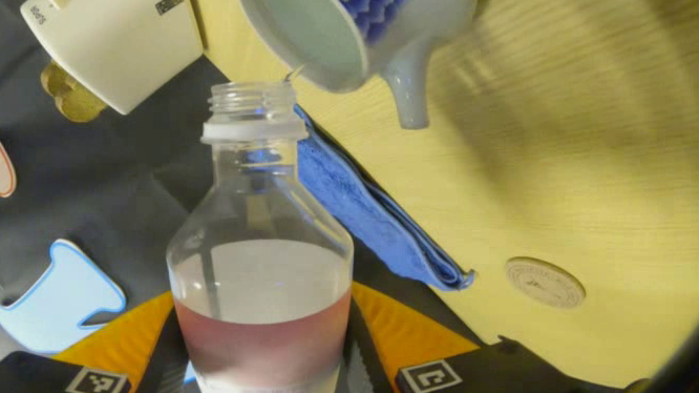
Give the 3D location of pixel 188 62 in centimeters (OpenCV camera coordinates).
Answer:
(-22.9, -22.1, 40.9)

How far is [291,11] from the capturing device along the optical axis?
11.3cm

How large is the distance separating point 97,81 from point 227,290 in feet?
1.16

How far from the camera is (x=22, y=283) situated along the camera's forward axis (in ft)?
1.17

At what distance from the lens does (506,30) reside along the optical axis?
13.0 centimetres

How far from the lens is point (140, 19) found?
244mm

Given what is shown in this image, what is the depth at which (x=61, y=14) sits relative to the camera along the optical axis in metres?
0.18

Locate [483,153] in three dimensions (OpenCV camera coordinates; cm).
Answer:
(10.2, -3.1, 23.7)

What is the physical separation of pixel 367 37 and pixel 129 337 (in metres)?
0.13

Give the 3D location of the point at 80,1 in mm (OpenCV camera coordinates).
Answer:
(-243, -205, 186)

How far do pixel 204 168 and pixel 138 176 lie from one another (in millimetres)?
108

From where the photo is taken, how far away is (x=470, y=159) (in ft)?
0.83

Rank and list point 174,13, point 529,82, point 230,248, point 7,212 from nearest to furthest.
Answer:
point 230,248 → point 529,82 → point 174,13 → point 7,212

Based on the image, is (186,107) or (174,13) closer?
(174,13)

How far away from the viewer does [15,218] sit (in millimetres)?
354

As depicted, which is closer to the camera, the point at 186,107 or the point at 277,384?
the point at 277,384

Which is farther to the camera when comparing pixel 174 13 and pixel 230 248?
pixel 174 13

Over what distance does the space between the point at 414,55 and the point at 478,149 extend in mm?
146

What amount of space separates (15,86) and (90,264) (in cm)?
40.3

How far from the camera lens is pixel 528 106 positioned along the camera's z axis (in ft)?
0.54

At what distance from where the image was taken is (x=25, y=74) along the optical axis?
34.8cm

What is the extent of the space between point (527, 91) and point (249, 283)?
6.57 inches

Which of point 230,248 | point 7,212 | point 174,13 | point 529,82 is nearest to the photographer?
point 230,248
